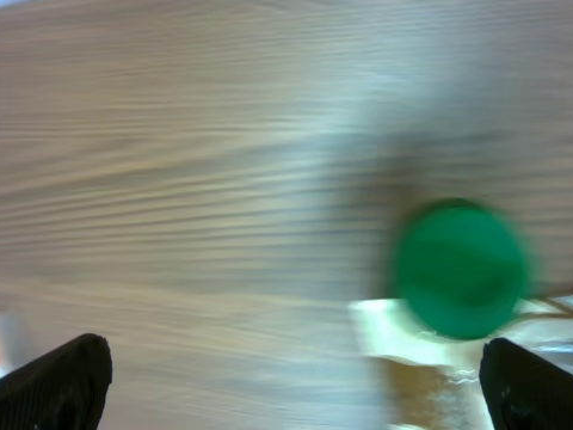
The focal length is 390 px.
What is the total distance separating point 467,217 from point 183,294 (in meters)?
0.23

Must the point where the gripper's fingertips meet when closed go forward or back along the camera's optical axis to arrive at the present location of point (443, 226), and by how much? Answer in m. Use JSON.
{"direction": "forward", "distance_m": 0.076}

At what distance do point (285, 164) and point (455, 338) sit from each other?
0.15m

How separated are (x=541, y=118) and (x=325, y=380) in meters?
0.23

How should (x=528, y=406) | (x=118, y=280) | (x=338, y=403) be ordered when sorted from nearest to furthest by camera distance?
(x=528, y=406) < (x=338, y=403) < (x=118, y=280)

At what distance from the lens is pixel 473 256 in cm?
17.0

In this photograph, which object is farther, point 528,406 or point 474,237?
point 474,237

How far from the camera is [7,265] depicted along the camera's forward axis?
0.35 m

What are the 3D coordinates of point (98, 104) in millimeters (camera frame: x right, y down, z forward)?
(-142, -83, 294)

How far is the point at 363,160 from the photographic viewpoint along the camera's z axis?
254mm

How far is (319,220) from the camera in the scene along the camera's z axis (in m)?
0.27

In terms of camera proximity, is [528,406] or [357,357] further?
[357,357]

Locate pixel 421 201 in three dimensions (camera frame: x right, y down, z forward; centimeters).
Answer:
(8.9, -0.9, 25.0)

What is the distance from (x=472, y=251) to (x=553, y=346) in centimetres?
13.6

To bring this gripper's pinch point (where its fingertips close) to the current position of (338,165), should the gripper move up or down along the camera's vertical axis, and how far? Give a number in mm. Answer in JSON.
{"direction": "up", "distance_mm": 68}

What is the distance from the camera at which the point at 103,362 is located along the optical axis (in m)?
0.09

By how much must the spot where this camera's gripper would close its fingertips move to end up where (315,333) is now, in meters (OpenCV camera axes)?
(0.020, 0.055, 0.195)

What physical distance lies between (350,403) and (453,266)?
17.4 cm

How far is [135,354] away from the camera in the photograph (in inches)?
13.32

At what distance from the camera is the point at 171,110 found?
0.28m

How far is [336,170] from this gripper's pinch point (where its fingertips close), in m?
0.18

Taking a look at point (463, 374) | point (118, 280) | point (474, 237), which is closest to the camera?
point (474, 237)

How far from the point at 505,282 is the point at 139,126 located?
10.16 inches

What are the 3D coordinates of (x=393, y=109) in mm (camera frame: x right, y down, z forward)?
(68, -67, 242)

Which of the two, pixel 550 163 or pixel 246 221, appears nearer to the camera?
pixel 550 163

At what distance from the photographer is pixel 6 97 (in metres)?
0.31

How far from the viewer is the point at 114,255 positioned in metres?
0.32
